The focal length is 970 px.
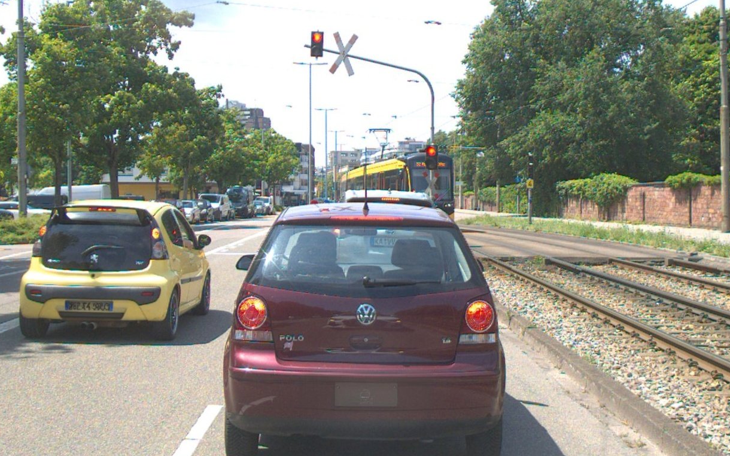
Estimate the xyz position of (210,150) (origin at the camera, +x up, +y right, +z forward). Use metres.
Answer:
(5.47, -11.39, 71.28)

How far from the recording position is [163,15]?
49705mm

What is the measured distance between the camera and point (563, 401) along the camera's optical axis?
24.9 ft

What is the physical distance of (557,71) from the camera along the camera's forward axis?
66.5m

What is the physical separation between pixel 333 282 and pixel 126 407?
2.38 metres

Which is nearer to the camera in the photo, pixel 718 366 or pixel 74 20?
pixel 718 366

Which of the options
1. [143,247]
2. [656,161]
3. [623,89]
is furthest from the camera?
[656,161]

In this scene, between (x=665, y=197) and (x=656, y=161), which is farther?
(x=656, y=161)

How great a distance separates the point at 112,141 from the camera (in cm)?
5179

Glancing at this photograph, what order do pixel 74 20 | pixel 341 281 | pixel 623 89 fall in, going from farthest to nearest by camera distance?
pixel 623 89 → pixel 74 20 → pixel 341 281

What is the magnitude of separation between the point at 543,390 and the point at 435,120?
74.1ft

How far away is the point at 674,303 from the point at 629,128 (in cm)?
5337

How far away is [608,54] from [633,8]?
144 inches

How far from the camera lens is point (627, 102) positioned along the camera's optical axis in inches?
2635

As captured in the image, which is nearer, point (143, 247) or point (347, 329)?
point (347, 329)

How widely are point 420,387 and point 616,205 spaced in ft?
167

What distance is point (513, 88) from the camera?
7854 cm

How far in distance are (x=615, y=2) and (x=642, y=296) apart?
56670 millimetres

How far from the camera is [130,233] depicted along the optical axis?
10.0 metres

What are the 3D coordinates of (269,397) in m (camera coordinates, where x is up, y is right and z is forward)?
(-0.85, -0.51, 5.14)

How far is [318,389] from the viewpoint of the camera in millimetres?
5094

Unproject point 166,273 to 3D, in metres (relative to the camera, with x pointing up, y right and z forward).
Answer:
(-0.45, -2.06, 10.03)

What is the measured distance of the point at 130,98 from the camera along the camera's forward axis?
1845 inches
